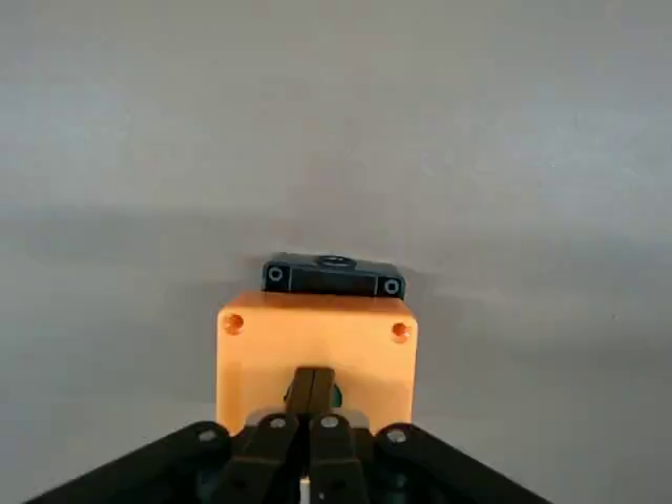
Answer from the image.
Operator: Does the camera see pixel (128, 391) from a shorter distance than pixel (330, 27)?
Robot: No
Operator: How far does pixel (477, 71) lie from the point of view of this shot? Measure in cm. Round it. Tell me briefly.
Robot: 21 centimetres from the camera.
Operator: How far is pixel (29, 170) from me, looking through this camera? Measure in cm. Round it. Answer in a sentence.
Robot: The depth is 22 centimetres.
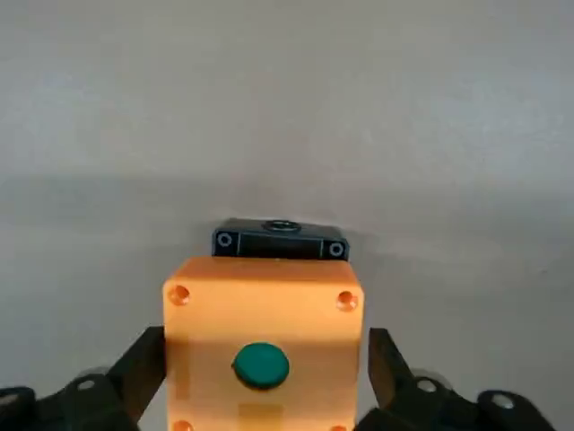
Operator: How far does pixel (508, 18) lie from the point of view of this shot? Measure in cm. Round it. Tell me briefly.
Robot: 18 centimetres from the camera.
Operator: How far is pixel (138, 83) from me, looking through this camera? Measure in cm. Round it. Answer in a sentence.
Robot: The depth is 19 centimetres.
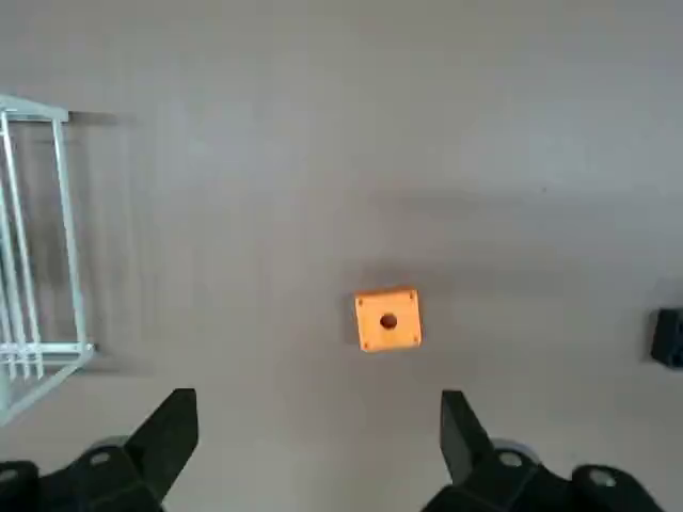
Operator: How far does pixel (650, 184) lie from the point of view of this shot? Measure in cm. Round it. Tell me briefly.
Robot: 52 centimetres from the camera.
Operator: How far is pixel (187, 258) from me, looking through this camera? Measure in cm. Round it. Answer in a sentence.
Robot: The depth is 53 centimetres.
